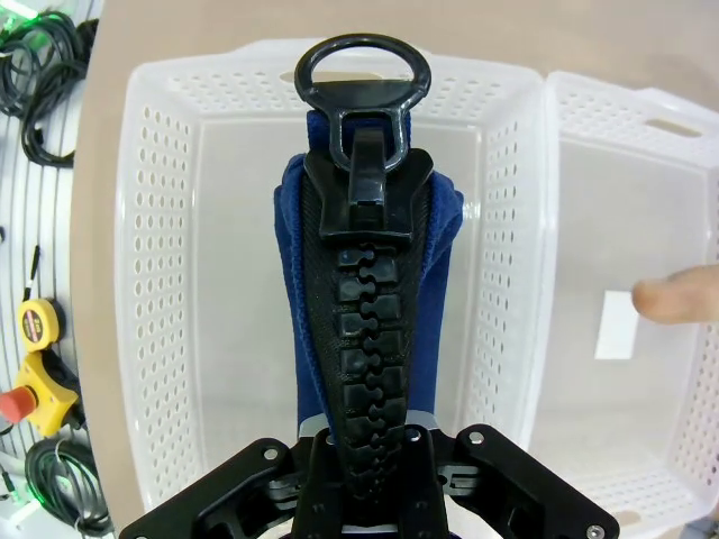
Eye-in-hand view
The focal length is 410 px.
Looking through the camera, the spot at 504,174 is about 22 cm away.
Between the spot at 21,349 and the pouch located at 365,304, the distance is 56 cm.
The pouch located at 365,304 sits 9 cm from the camera.
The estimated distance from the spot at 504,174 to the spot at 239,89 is 16 cm.
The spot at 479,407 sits 24 cm from the camera.
